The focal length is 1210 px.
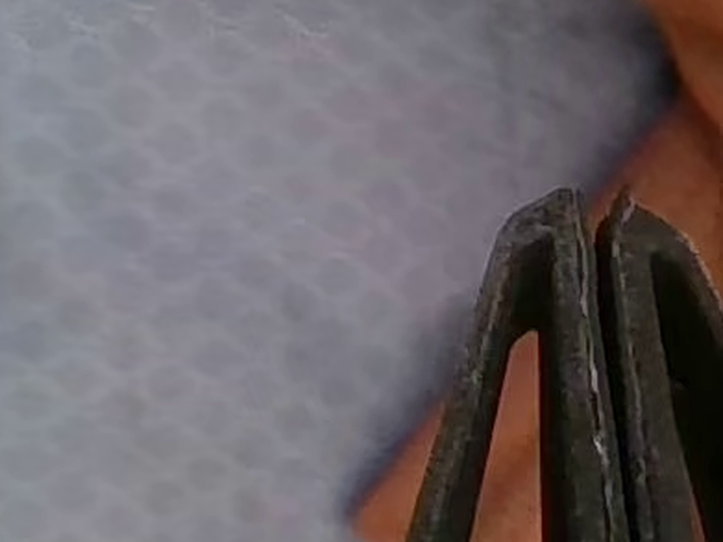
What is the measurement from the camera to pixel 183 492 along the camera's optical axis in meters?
0.189

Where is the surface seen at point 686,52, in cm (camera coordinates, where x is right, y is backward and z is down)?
(4.5, -16.3, -3.0)

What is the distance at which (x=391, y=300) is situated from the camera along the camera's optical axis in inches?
7.49

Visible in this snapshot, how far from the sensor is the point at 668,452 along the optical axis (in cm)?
8.9

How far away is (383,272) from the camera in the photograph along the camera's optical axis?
0.621 feet

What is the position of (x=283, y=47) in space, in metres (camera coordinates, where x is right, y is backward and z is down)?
(-0.011, -0.181, -0.033)

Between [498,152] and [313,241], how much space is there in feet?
0.107

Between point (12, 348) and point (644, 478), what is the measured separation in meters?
0.118

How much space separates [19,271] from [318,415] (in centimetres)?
4.9

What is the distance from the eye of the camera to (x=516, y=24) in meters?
0.188

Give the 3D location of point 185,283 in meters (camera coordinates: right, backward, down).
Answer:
(-0.026, -0.183, 0.002)

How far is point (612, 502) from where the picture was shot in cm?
8.6

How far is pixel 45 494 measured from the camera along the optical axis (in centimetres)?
18.6

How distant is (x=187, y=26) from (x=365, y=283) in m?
0.047

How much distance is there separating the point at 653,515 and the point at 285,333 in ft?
0.353

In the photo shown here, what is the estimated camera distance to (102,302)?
7.16 inches

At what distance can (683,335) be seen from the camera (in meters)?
0.102
